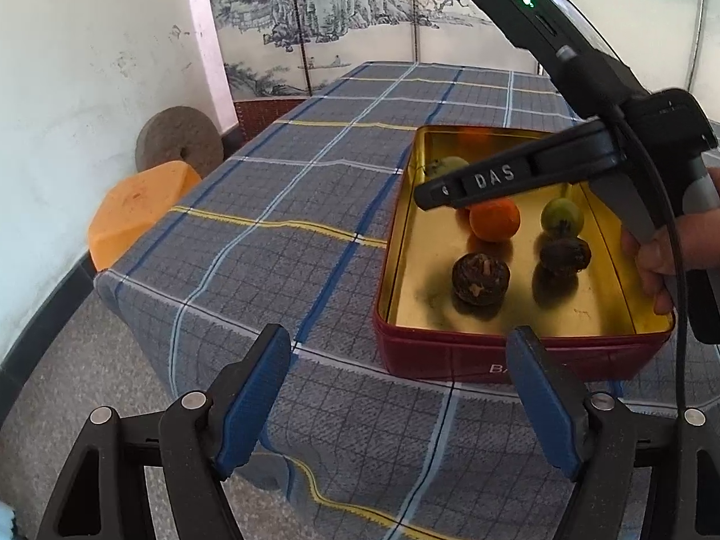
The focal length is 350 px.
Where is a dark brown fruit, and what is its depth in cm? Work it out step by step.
Position in the image: (479, 275)
Endpoints: (452, 270), (507, 288)
Apparent size = sqrt((507 - 452)^2 + (288 - 270)^2) = 58 px
Real size: about 3.9 cm
Depth = focal length * real size / apparent size = 350 * 3.9 / 58 = 23.5 cm
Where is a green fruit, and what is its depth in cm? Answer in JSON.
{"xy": [561, 218], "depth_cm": 25.3}
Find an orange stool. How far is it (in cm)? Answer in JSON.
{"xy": [143, 197], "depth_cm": 68.5}
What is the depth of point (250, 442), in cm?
7.1
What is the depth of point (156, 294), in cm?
25.0
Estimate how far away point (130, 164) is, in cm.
119.7
